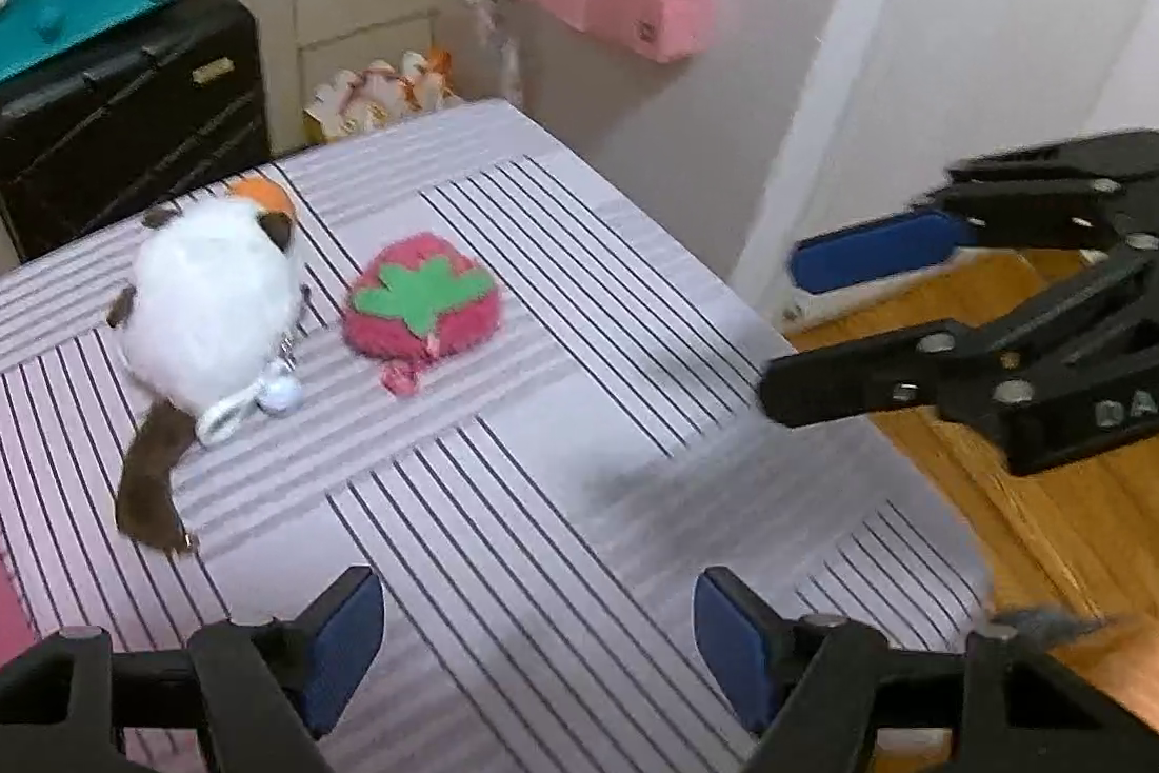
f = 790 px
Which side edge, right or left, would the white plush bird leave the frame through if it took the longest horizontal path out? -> right
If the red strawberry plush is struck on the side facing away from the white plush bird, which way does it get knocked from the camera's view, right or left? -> left
